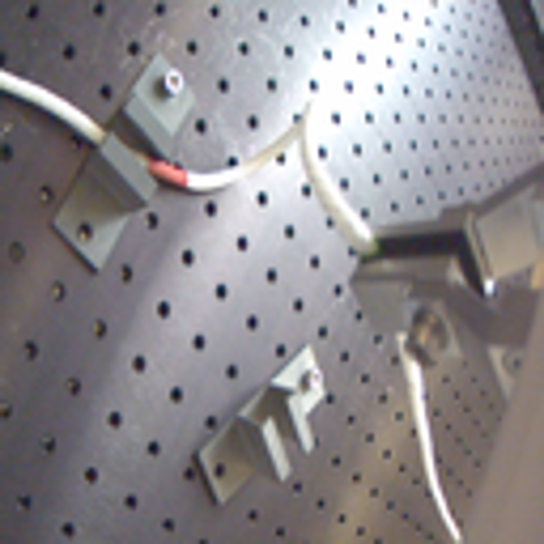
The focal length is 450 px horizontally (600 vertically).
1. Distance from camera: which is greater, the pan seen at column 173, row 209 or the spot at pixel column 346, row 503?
not in frame
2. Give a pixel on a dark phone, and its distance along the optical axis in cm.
not in frame
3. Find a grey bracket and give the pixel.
column 125, row 159
